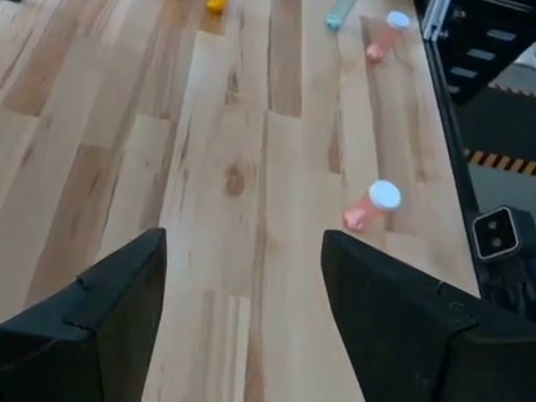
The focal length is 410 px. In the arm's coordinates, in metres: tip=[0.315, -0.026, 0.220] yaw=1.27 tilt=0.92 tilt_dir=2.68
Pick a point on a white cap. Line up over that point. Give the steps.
White cap: at (384, 193)
Where the gripper would land: (166, 368)
Gap right in the image ≈ 0.175 m
Gap up in the image ≈ 0.135 m
Image right, in the arm's axes = (cos(yaw), sin(yaw)) = (cos(1.27), sin(1.27)) = (0.296, 0.955)
Image up, in the arm's axes = (-sin(yaw), cos(yaw)) = (-0.955, 0.296)
Move = gap right × image right + gap up × image up = 0.175 × (0.296, 0.955) + 0.135 × (-0.955, 0.296) = (-0.077, 0.207) m
New position = tip + move = (0.315, -0.026) + (-0.077, 0.207) = (0.238, 0.181) m
Distance to move = √((-0.077)² + 0.207²) = 0.221 m
Already lined up (within 0.02 m)? 0.221 ≥ 0.02, so no
